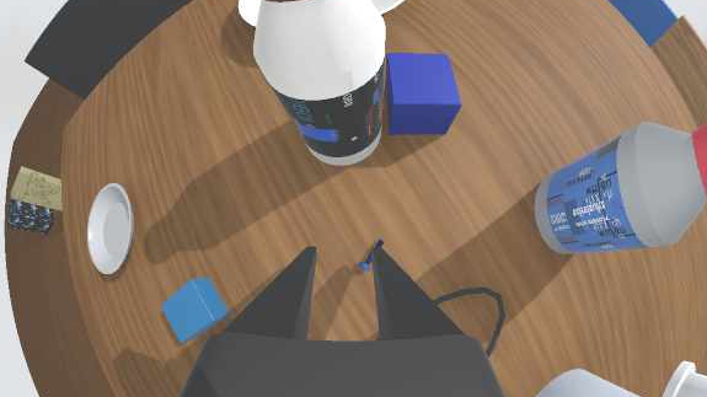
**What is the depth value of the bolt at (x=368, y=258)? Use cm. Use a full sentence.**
The distance between the lens and the bolt at (x=368, y=258) is 14.8 centimeters.

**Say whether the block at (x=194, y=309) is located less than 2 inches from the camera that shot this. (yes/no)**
No

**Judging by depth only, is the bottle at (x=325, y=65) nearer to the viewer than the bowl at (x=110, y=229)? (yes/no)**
Yes

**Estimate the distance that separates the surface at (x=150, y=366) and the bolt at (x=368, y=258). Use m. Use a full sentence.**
The surface at (x=150, y=366) and the bolt at (x=368, y=258) are 0.211 meters apart.

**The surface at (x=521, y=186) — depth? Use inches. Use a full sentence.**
Relative to the camera, the surface at (x=521, y=186) sits at a depth of 6.1 inches.

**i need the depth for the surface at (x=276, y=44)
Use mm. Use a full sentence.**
From the viewpoint of this photo, the surface at (x=276, y=44) is 72 millimeters away.

